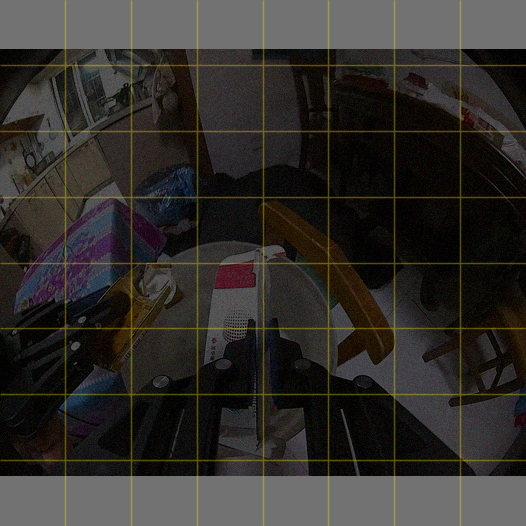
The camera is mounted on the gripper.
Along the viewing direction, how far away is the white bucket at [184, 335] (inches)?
~12.5 in.
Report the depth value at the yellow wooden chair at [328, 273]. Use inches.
~9.2 in.
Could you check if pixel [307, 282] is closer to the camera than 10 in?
Yes.
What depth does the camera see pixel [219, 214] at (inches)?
~34.2 in.
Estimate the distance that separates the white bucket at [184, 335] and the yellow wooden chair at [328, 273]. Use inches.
~9.9 in.
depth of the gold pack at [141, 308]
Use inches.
~5.4 in.
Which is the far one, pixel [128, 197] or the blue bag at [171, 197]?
Pixel [128, 197].
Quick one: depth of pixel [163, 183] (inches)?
~33.6 in.
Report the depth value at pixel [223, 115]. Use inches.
~32.4 in.
